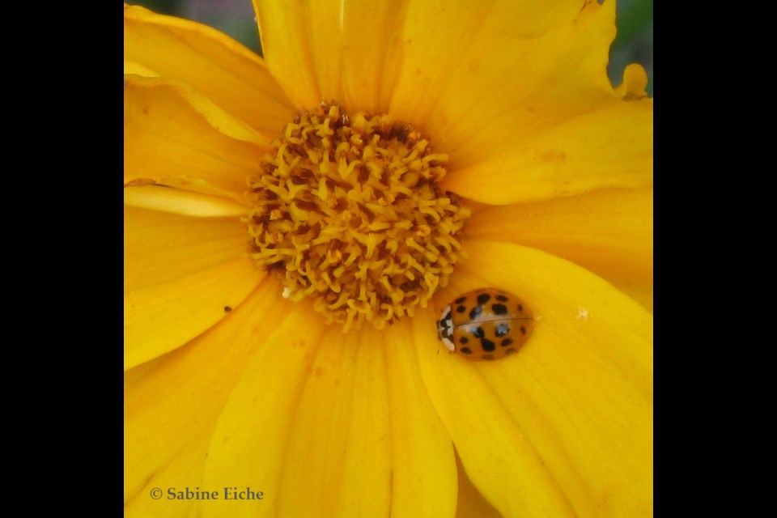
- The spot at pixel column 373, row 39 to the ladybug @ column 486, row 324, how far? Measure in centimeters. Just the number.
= 2
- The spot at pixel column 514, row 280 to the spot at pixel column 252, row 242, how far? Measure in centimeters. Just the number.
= 2
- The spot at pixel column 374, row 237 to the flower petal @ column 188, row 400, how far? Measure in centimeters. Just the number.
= 2
